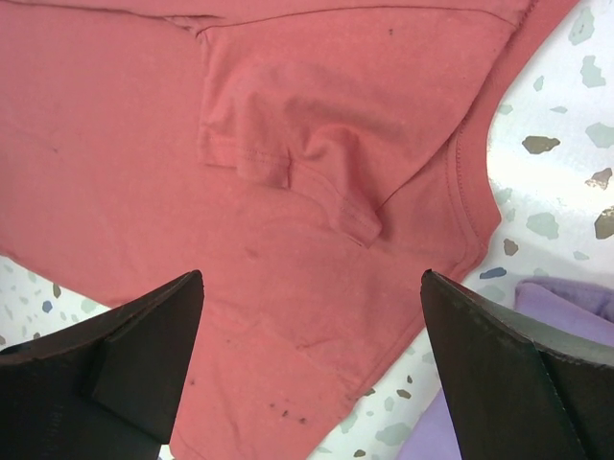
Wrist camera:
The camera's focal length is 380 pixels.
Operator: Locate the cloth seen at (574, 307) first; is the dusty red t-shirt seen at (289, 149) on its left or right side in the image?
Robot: Left.
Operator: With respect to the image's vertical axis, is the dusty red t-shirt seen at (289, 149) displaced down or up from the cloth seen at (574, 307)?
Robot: Up.
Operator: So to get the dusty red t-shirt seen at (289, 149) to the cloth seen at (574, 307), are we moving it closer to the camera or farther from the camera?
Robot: Closer.
